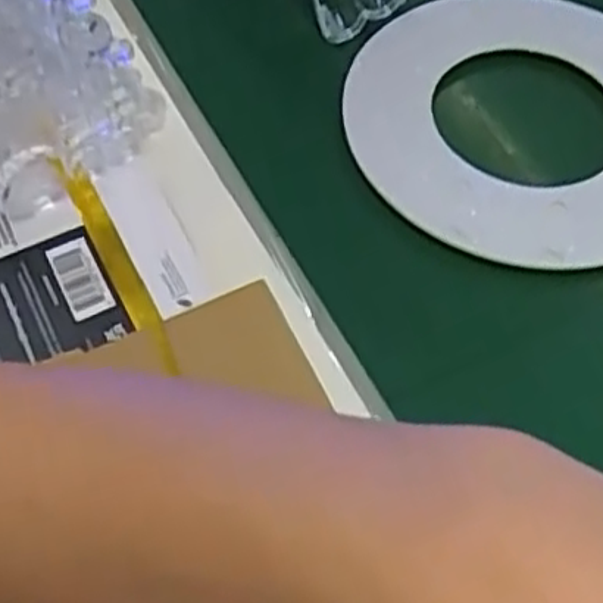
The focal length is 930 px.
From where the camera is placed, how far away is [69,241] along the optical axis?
1.450ft

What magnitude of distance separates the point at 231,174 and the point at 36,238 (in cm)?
10.4

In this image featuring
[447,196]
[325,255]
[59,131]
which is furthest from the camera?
[325,255]

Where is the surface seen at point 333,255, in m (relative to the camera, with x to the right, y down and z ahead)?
(0.018, -0.026, 0.525)

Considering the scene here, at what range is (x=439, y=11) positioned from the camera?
0.536 metres

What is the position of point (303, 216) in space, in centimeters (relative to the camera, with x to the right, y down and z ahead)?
(0.1, -5.0, 54.9)

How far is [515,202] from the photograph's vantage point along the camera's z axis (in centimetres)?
46.9

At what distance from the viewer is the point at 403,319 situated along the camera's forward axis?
0.489m

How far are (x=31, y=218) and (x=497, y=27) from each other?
0.919 ft

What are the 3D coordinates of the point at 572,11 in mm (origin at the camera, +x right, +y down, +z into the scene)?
(163, -174, 546)

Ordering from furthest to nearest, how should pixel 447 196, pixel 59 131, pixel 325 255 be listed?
pixel 325 255, pixel 447 196, pixel 59 131

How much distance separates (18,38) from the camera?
15.07 inches

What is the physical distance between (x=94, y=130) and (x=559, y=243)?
0.231 metres

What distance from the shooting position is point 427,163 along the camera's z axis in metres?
0.478

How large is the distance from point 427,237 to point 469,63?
0.379 feet

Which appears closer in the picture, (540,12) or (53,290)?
(53,290)

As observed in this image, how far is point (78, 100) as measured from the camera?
0.440 metres

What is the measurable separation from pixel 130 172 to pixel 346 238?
12.7cm

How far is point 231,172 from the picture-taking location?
18.88 inches

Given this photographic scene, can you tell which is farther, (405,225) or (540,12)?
(540,12)

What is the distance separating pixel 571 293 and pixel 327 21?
20.8 centimetres

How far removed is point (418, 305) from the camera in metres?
0.482

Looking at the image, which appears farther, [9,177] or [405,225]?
[405,225]
